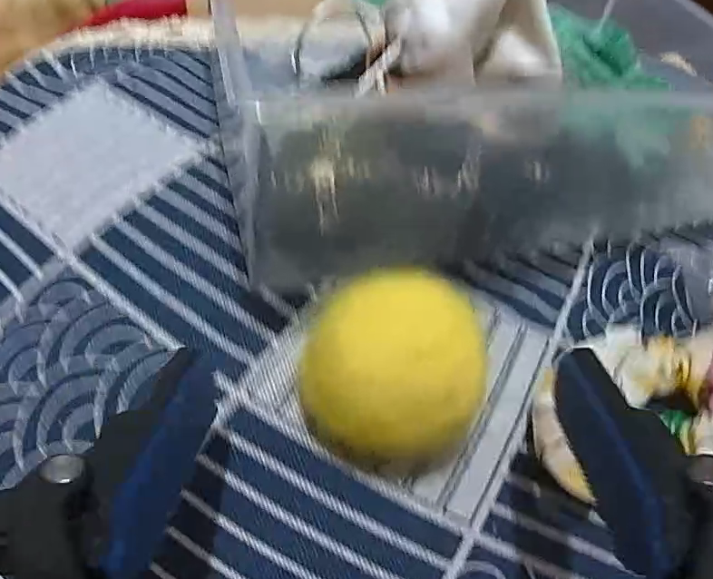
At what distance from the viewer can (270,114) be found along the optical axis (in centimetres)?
11.6

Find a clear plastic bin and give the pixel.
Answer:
[502, 162]

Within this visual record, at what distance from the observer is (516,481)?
0.485 ft

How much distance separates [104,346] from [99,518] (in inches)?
3.61

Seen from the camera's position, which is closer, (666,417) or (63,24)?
(666,417)

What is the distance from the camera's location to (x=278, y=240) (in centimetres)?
15.5

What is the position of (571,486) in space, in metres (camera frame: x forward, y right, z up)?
(0.133, 0.055, -0.053)

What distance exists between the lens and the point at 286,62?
10.25 inches

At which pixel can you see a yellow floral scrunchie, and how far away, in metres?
(701, 411), 0.144 metres

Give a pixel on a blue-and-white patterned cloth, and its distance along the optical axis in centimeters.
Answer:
(347, 571), 12.7 centimeters

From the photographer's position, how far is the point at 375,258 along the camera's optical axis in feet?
0.575

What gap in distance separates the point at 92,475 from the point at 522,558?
0.363 ft

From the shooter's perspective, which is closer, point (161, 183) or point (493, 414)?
point (493, 414)

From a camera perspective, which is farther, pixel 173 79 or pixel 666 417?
pixel 173 79

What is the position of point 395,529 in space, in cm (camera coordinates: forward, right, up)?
(13.6, 0.9, -6.3)

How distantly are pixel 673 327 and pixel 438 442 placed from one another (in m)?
0.119

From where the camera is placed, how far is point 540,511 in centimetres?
14.3

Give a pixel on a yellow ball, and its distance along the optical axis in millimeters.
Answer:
(392, 374), 129 millimeters

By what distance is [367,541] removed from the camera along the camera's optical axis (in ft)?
0.436

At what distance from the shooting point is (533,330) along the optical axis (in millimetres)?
182

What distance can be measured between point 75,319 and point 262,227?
6.6cm
